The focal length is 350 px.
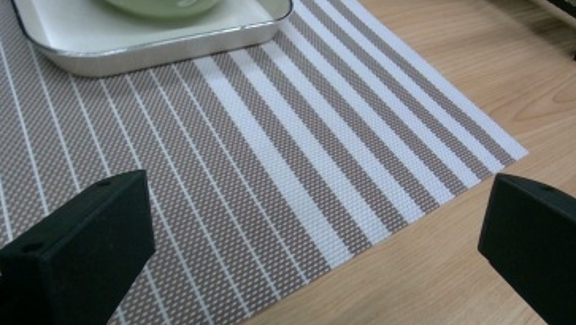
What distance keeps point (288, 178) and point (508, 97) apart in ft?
0.582

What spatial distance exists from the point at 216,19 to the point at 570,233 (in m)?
0.217

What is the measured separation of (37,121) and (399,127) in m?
0.184

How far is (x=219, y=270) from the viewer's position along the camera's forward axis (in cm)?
13.0

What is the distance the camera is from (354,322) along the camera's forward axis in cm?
12.8

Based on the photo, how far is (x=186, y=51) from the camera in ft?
0.630

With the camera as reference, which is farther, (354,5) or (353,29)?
(354,5)

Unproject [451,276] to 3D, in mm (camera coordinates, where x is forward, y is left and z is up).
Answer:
(147, -70, -49)

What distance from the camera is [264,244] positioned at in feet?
0.459

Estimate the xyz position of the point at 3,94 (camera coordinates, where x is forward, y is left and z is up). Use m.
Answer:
(0.162, 0.135, 0.032)

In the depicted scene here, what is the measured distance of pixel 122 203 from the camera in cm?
7.6

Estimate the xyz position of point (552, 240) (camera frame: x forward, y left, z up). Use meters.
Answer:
(0.072, -0.056, -0.016)

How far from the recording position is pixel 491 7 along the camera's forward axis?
325 millimetres

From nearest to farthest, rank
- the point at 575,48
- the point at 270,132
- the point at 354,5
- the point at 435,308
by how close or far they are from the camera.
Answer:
the point at 435,308 → the point at 270,132 → the point at 354,5 → the point at 575,48

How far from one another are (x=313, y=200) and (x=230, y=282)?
0.052 metres

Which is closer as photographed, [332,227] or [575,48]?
[332,227]

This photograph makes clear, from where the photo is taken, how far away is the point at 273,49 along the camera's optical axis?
0.726ft

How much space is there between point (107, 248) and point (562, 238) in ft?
0.306

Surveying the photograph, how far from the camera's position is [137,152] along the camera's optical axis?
156mm

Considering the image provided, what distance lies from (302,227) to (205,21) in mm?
152

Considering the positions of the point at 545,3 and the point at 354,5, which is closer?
the point at 354,5

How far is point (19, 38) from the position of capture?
0.611ft

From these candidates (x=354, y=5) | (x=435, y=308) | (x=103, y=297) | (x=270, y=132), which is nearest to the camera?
(x=103, y=297)
